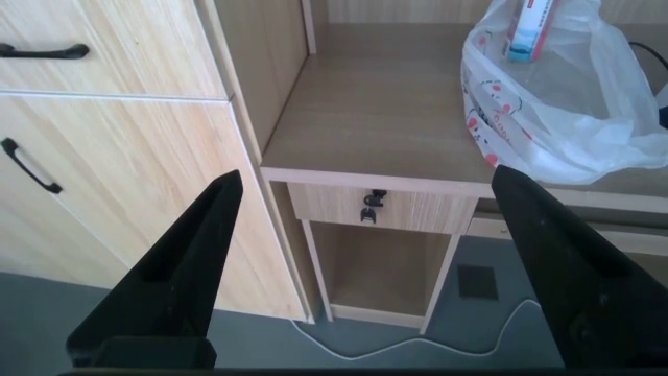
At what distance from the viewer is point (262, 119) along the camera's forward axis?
0.457m

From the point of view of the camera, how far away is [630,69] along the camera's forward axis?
418 mm

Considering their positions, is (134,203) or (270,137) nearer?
(270,137)

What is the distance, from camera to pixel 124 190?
21.87 inches

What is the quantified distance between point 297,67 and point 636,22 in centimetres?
60.9

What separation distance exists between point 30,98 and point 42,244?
54.3 cm

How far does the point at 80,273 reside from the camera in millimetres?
918

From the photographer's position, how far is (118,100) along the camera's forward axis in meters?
0.406

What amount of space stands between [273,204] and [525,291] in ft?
2.539

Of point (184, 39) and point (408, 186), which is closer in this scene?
point (184, 39)

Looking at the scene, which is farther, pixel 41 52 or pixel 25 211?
pixel 25 211

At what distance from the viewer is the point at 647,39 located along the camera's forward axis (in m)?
0.591

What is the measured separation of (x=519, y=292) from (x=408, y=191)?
2.221ft

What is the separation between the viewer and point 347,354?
2.923 feet

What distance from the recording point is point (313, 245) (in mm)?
634

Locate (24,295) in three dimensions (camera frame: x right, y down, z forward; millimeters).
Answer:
(-900, 298, 979)

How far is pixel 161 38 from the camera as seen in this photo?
0.330 m

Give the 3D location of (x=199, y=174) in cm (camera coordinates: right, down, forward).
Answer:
(-19.5, -2.3, 48.5)

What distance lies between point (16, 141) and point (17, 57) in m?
0.198

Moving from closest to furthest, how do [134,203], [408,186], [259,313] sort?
[408,186] → [134,203] → [259,313]

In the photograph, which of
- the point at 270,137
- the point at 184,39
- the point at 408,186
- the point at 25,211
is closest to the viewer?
the point at 184,39

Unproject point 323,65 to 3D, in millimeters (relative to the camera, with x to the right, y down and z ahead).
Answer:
(-27, -220, 604)

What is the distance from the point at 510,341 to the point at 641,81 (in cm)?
70.3
